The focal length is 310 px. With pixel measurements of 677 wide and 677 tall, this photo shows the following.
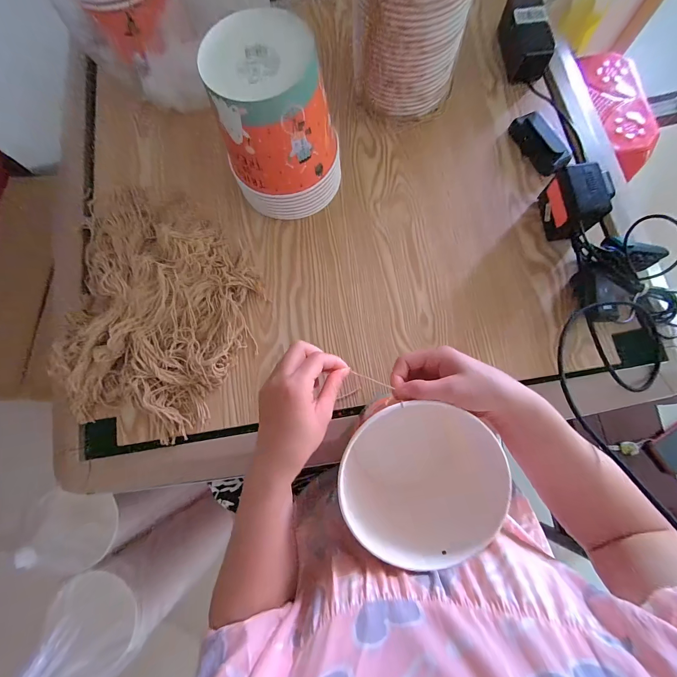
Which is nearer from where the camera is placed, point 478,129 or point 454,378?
point 454,378

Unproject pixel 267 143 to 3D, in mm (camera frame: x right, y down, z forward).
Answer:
(-86, -235, 375)

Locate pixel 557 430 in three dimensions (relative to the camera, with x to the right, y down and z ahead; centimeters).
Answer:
(21.4, 8.9, 30.2)

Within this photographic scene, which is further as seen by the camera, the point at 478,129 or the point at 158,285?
the point at 478,129

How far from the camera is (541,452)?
318 mm

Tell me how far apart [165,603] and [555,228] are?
0.98 meters

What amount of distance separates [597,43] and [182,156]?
4.344 feet

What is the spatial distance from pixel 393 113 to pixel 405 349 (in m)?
0.40

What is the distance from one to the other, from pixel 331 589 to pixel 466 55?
82.8 cm

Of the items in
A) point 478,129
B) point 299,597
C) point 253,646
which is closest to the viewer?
point 253,646

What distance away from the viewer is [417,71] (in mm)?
460

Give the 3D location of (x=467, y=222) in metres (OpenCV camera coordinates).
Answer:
(0.204, -0.183, 0.491)

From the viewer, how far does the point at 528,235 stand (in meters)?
0.48

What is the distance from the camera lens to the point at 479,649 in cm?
21.7

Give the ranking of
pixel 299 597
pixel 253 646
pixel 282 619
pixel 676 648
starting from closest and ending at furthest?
pixel 676 648 < pixel 253 646 < pixel 282 619 < pixel 299 597

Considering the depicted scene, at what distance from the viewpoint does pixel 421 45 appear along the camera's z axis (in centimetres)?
42.6

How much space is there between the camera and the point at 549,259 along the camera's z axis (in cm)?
47.0

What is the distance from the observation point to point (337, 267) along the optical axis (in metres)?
0.48

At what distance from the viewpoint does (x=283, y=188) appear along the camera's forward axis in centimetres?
43.8

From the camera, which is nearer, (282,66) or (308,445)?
(308,445)

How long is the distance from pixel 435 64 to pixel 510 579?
0.64m

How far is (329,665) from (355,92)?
74.6 centimetres

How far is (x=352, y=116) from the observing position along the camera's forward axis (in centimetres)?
54.1
